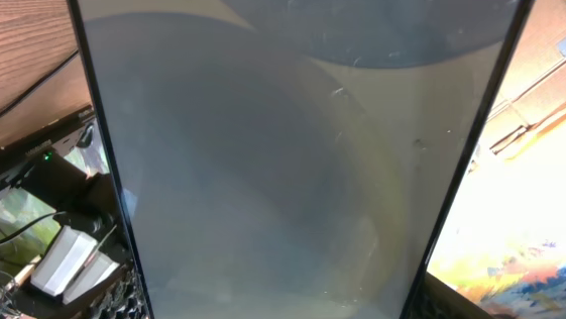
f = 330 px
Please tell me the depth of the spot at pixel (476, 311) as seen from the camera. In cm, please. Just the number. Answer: 6.7
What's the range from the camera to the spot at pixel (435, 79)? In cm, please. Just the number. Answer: 6.3
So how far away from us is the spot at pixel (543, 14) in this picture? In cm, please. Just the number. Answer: 87.2
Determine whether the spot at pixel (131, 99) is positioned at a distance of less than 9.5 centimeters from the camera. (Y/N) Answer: Y.
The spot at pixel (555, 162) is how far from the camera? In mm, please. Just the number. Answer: 1049
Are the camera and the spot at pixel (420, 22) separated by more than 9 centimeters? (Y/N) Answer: N.
